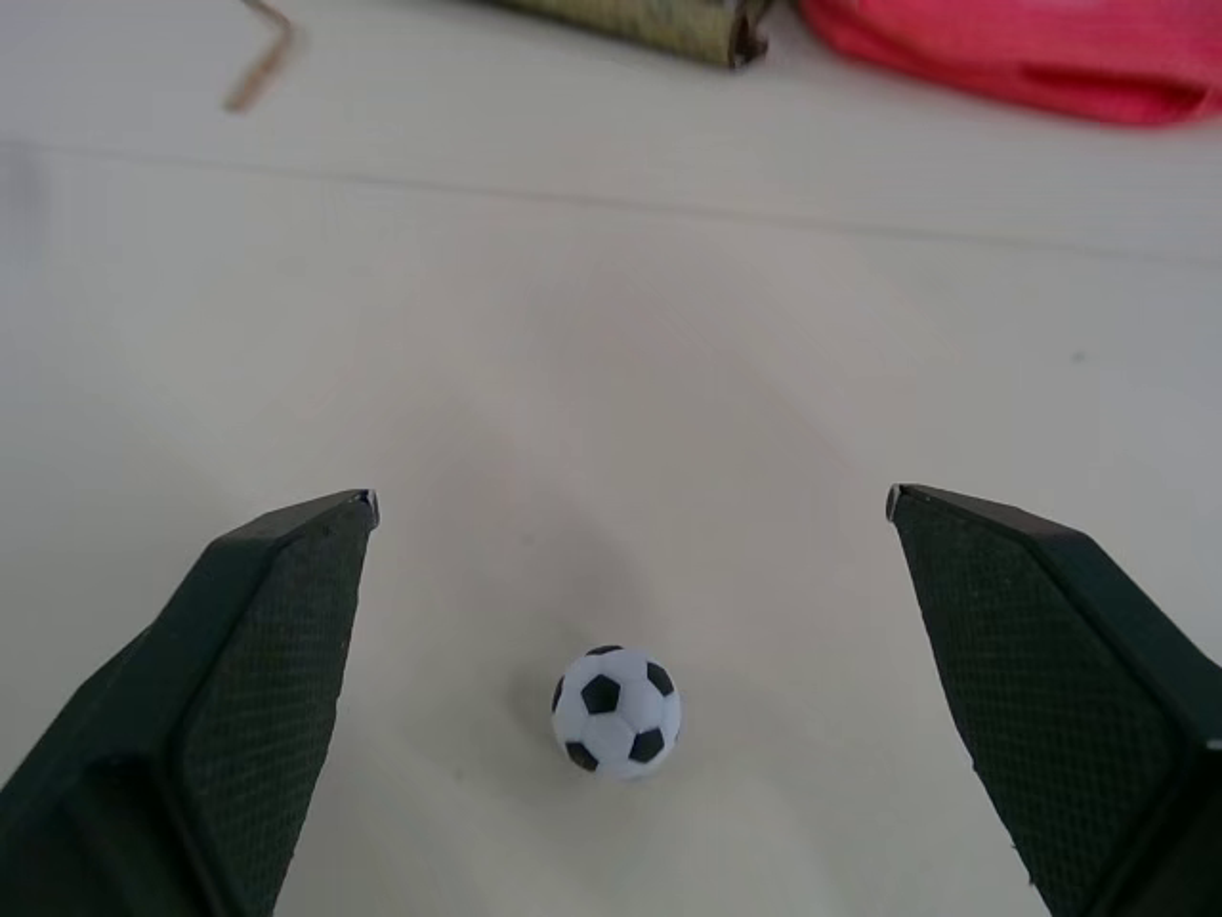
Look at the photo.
Q1. Can you tell how far the soccer ball is from the camera?
A1. 13.0cm.

Q2. What does the soccer ball measure across?
A2. 2.2cm.

